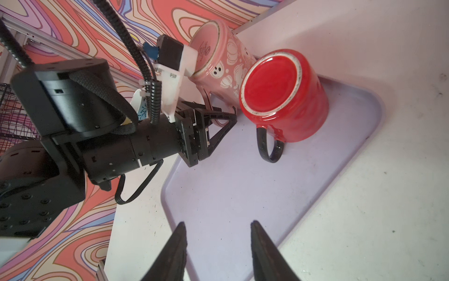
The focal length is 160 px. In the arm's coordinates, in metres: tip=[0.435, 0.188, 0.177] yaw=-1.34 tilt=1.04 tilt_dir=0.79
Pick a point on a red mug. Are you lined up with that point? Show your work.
Red mug: pixel (284, 95)
Where the gripper would land if it went straight down: (294, 213)
Error right in the image ~ 0.035 m, after correcting for the viewing angle (in raw pixels, the point is left of the landing spot)
Error up in the image ~ 0.109 m
Image right, in the arm's axes = (cos(yaw), sin(yaw)) = (cos(-1.34), sin(-1.34)) = (0.229, -0.973)
Image up, in the arm's axes = (-sin(yaw), cos(yaw)) = (0.973, 0.229)
Move = error right * image right + error up * image up = 0.035 * (0.229, -0.973) + 0.109 * (0.973, 0.229) = (0.114, -0.009) m
Target = tip + move = (0.435, 0.188) + (0.114, -0.009) = (0.549, 0.179) m
Length of the move = sqrt(0.114**2 + (-0.009)**2) = 0.114 m
Lined up (within 0.02 m)? 0.114 >= 0.02, so no
